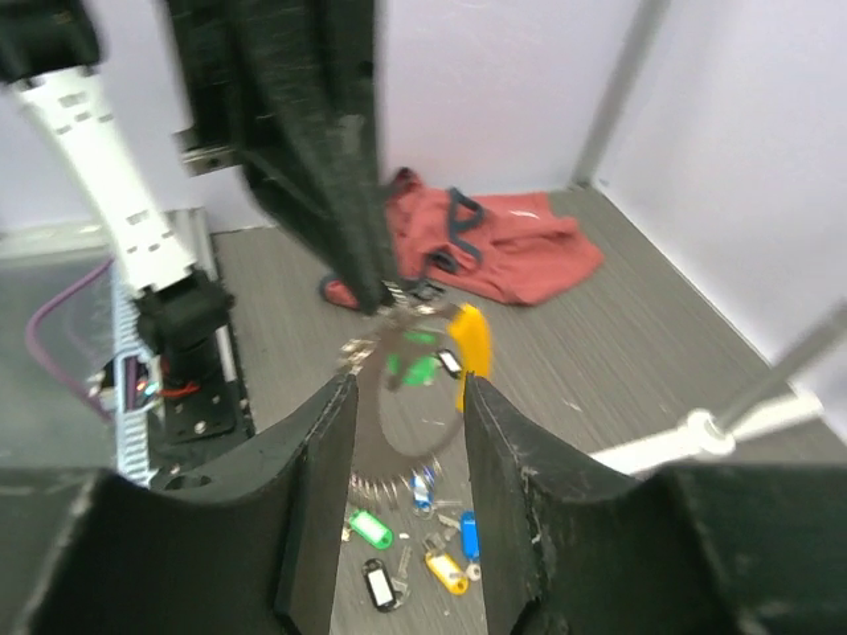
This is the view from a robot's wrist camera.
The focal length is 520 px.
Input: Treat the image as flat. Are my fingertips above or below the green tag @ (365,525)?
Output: above
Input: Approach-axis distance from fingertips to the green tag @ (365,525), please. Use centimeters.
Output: 9.2
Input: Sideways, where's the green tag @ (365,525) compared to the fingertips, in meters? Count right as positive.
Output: -0.047
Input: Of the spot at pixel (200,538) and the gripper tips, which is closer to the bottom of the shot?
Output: the spot at pixel (200,538)
